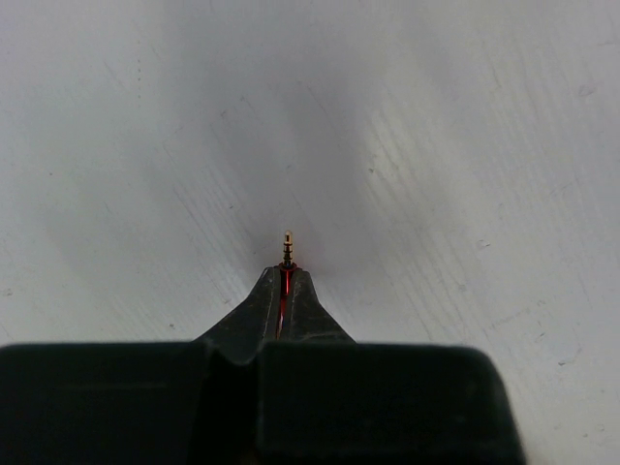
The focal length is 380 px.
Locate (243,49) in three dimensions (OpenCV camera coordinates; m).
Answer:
(-0.020, -0.064, 0.130)

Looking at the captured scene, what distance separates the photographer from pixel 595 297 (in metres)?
0.151

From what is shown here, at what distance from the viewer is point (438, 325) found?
16.0 centimetres

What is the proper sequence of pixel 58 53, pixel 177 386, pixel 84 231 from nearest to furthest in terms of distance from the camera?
pixel 177 386 → pixel 58 53 → pixel 84 231

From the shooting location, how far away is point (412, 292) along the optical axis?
0.156m

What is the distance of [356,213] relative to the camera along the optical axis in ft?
0.481

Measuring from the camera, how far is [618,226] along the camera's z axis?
14.1 cm

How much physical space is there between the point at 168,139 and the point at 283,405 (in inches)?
5.12

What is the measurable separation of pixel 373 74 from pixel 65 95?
0.368 ft

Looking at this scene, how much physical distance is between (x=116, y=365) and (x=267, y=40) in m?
0.123

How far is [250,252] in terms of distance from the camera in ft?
0.508

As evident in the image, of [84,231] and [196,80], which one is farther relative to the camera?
[84,231]

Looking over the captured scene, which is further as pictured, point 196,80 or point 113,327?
point 113,327

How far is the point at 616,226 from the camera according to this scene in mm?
141

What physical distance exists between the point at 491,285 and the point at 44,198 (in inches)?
7.27

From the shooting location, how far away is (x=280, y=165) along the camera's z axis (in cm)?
14.2

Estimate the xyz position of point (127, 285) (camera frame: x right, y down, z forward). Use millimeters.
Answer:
(-76, 21, 164)

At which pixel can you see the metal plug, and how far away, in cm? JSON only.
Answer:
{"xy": [288, 247], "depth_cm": 15.0}
